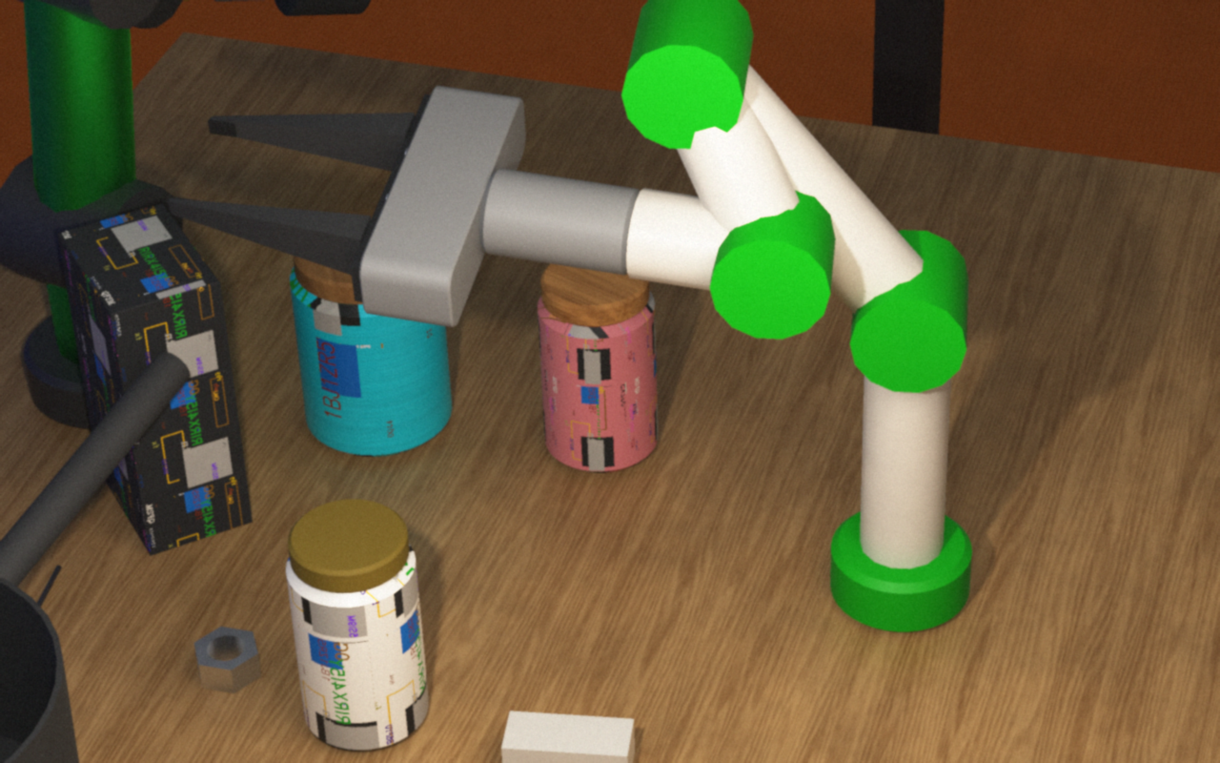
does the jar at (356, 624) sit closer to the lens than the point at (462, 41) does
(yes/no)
Yes
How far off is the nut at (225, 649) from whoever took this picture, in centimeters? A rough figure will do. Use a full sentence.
The z-distance from the camera to the nut at (225, 649) is 156 cm.
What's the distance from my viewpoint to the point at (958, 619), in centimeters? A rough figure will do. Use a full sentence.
In this image, the depth of the point at (958, 619) is roughly 157 cm.
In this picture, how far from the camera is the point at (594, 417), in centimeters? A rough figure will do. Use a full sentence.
From the lens, the point at (594, 417) is about 165 cm away.
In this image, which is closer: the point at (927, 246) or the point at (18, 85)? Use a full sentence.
In this photo, of the point at (927, 246) and the point at (18, 85), the one closer to the camera is the point at (927, 246).
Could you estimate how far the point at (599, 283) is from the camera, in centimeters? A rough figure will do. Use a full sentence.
Relative to the camera, the point at (599, 283) sits at a depth of 163 cm.
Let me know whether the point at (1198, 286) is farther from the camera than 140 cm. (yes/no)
Yes
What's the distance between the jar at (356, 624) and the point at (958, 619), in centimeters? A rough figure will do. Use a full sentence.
In the real scene, the jar at (356, 624) and the point at (958, 619) are separated by 34 cm, point to point.
